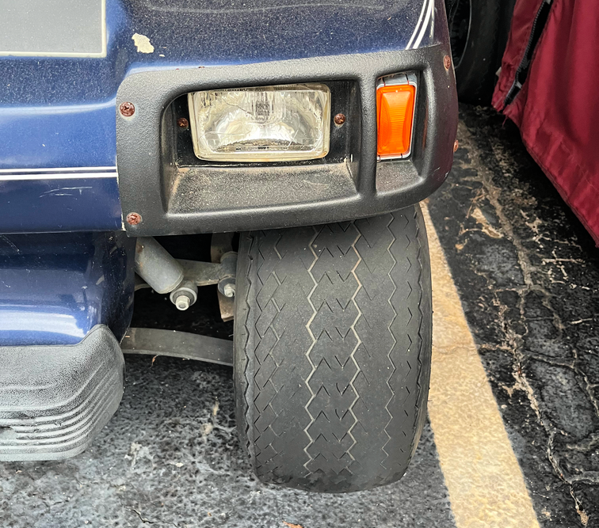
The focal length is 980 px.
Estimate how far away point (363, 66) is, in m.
0.925
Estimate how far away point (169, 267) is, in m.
1.186
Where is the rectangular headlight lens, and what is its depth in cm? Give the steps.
Position in the image: (261, 123)
Opposite edges: (191, 126), (329, 119)
Size in the image = √((329 - 191)² + (126 - 119)²) = 138 px
Physical size ≈ 13.7 cm
Depth = focal length · physical size / size in the image = 980 · 13.7 / 138 = 97.3 cm
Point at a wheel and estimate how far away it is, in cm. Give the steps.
Position in the image: (333, 350)
Opposite edges: (319, 490), (348, 222)
Size in the image = √((348 - 319)² + (490 - 222)²) = 270 px
Physical size ≈ 30.7 cm
Depth = focal length · physical size / size in the image = 980 · 30.7 / 270 = 111.4 cm
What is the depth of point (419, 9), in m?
0.973
